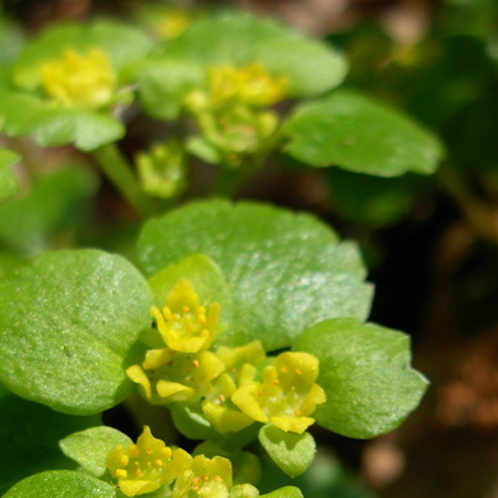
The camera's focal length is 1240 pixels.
Input: How far into the scene is the flower cluster at [224, 372], counting from the camera? Reply in plain English.
Output: The depth of the flower cluster at [224, 372] is 8.3 centimetres.
